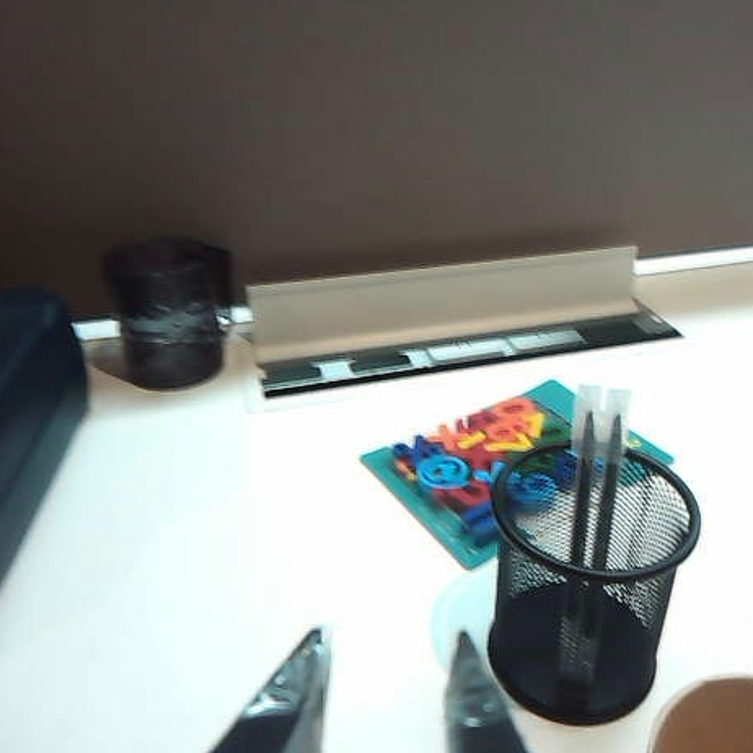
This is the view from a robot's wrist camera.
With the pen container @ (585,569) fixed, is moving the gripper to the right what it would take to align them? yes
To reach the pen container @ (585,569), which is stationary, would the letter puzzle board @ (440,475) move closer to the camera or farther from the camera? closer
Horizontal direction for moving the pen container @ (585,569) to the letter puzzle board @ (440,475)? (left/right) left
